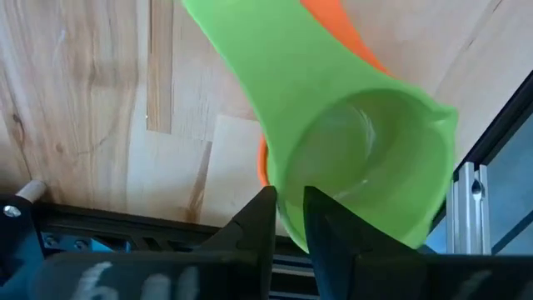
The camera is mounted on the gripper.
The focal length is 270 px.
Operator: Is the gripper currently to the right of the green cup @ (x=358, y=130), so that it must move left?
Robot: no
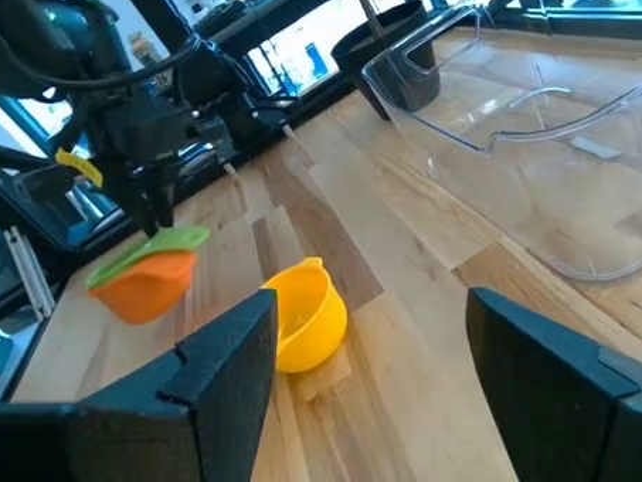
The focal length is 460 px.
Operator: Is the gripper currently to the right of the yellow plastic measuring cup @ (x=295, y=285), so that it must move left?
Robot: yes
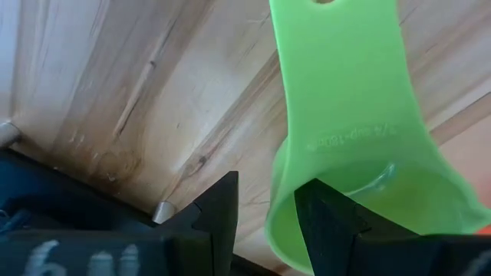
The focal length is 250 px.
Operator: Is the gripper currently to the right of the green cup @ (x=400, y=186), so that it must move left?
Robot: no
